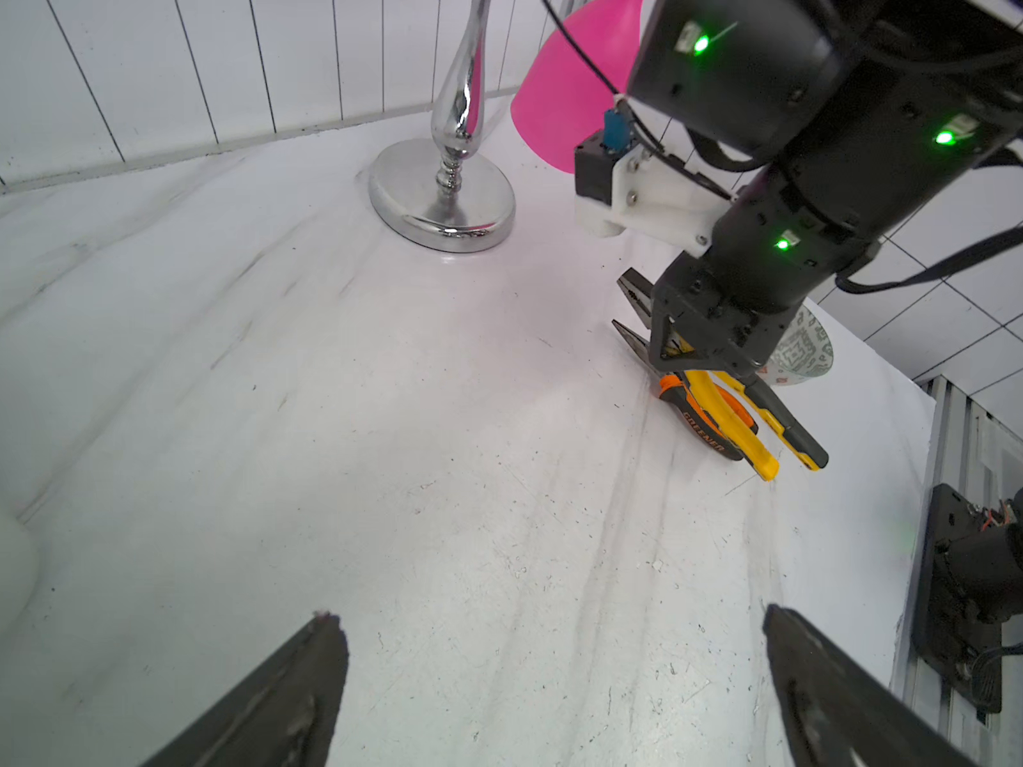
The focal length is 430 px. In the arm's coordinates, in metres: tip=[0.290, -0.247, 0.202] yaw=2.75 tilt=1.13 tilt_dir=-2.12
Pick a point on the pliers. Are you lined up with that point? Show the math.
Pliers: pixel (690, 390)
Spot straight below the gripper: (439, 688)
Offset right in the image: about 0.173 m
Offset up in the image: about 0.192 m
Image right, in the arm's axes = (cos(yaw), sin(yaw)) = (cos(2.75), sin(2.75)) = (-0.924, 0.382)
Image up, in the arm's axes = (-sin(yaw), cos(yaw)) = (-0.382, -0.924)
Move = offset right * image right + offset up * image up = 0.173 * (-0.924, 0.382) + 0.192 * (-0.382, -0.924) = (-0.233, -0.111) m
Goal = tip + move = (0.290, -0.247) + (-0.233, -0.111) = (0.057, -0.358) m
Length of the move = sqrt((-0.233)^2 + (-0.111)^2) = 0.258 m
Lined up (within 0.02 m)? 0.258 >= 0.02, so no
